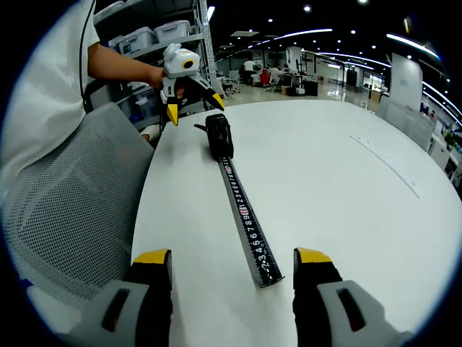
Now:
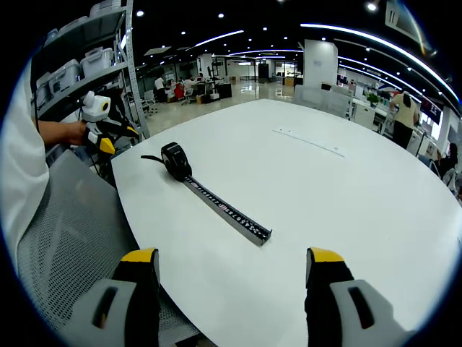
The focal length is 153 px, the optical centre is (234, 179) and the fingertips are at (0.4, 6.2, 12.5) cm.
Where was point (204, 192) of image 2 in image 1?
[233, 182]
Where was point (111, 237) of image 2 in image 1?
[123, 193]
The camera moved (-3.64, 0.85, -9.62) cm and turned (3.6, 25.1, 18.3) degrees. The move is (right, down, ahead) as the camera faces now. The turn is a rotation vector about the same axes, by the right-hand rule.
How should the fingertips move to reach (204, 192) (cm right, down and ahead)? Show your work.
Same point in image 1: (233, 182)
Lens distortion: small
Without the rotation = (233, 182) rotated by (-3.6, -25.1, -18.3) degrees = (165, 204)
Parallax in x = 165 - 204 = -39 px
Pixels from centre = 165 - 234 = -69 px
Depth = (focal length * move right - pixels from centre * move ahead) / parallax = (153 * (-3.64) - (-69) * (-9.62)) / (-39) = (-556.92 - 663.78) / (-39) = -1220.7 / (-39) = 31.3 cm
Right of the camera: about -6.2 cm
Down from the camera: about 2.8 cm
From the fingertips = (right, down, depth) - fingertips = (-6.2, 2.8, 31.3) - (0.4, 6.2, 12.5) = (-6.6, -3.4, 18.8) cm
Would closing now pinch that exact spot? no
